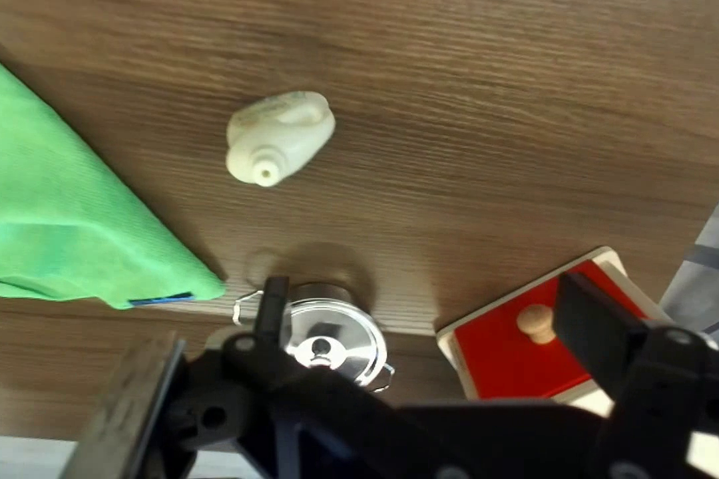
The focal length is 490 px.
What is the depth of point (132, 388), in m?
0.096
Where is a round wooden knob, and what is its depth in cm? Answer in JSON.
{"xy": [536, 315], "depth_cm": 33.7}
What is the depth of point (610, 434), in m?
0.076
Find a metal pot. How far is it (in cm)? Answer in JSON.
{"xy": [332, 338], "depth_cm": 36.1}
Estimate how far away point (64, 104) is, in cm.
30.8
